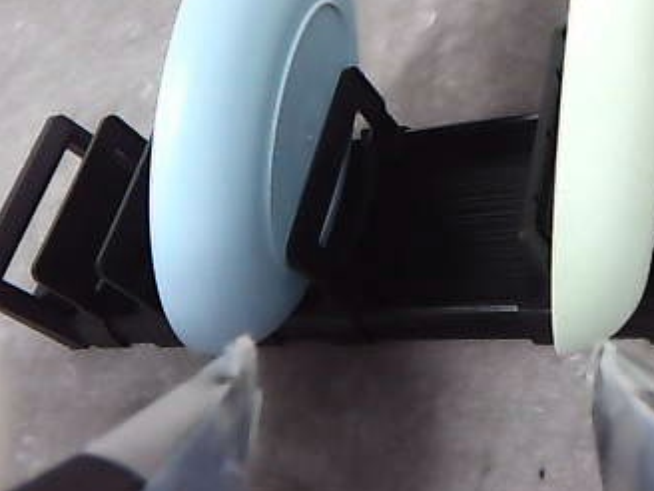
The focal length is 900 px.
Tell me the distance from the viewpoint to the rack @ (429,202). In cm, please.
45 cm
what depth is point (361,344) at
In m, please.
0.44 m
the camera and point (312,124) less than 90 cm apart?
yes
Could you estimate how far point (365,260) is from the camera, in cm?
44 cm
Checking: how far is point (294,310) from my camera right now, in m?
0.42 m
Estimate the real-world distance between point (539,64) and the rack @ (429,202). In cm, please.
10 cm
